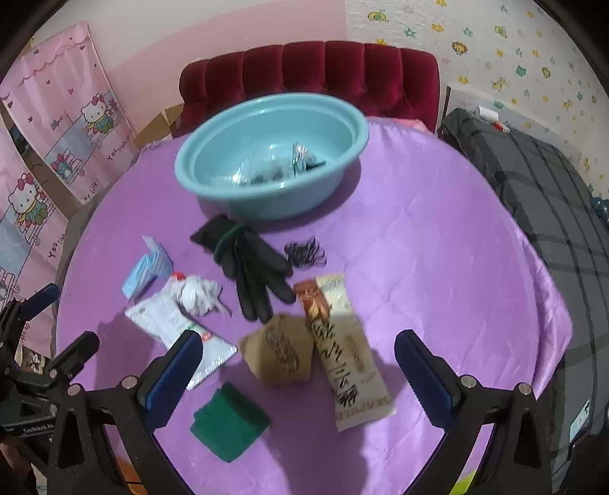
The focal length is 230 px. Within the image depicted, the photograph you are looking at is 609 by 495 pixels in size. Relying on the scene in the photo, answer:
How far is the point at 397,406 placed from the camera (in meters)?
0.182

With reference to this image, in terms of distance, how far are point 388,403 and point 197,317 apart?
0.227 m

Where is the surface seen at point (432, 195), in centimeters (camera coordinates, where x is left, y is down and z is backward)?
(-19.6, -10.2, -29.7)

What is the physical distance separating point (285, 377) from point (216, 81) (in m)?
1.174

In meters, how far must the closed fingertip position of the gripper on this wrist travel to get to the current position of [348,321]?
0.100

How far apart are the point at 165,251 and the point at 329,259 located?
24.0 cm

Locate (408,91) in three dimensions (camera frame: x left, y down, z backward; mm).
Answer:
(-474, -754, -738)

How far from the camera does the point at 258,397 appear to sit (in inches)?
8.14

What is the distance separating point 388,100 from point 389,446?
3.688 ft

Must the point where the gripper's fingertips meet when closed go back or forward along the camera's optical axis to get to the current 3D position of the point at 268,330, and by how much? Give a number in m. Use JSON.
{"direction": "forward", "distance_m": 0.069}

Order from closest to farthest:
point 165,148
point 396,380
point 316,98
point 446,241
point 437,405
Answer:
point 437,405 → point 396,380 → point 446,241 → point 316,98 → point 165,148

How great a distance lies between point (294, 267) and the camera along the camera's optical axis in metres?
0.272

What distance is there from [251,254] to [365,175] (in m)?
0.213

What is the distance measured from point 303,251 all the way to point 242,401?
177 millimetres

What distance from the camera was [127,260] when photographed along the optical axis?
31.0 cm

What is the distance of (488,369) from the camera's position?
6.84 inches

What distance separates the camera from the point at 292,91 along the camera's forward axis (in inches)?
32.39

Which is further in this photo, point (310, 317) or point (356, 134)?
point (356, 134)

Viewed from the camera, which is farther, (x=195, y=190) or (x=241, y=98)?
(x=241, y=98)

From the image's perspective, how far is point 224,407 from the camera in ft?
0.636

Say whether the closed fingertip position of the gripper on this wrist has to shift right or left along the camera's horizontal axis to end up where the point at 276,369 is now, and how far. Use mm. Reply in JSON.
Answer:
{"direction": "left", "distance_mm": 22}

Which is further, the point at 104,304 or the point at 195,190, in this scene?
the point at 104,304

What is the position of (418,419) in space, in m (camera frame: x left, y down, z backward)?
(-0.115, 0.152, -0.170)

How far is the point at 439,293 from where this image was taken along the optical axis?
229 mm

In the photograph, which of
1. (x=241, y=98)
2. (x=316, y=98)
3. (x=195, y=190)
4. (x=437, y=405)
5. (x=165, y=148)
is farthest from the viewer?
(x=241, y=98)

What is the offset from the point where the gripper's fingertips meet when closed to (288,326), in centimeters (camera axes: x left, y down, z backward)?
(1.2, 2.1, -7.7)

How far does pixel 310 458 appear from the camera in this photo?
0.552 ft
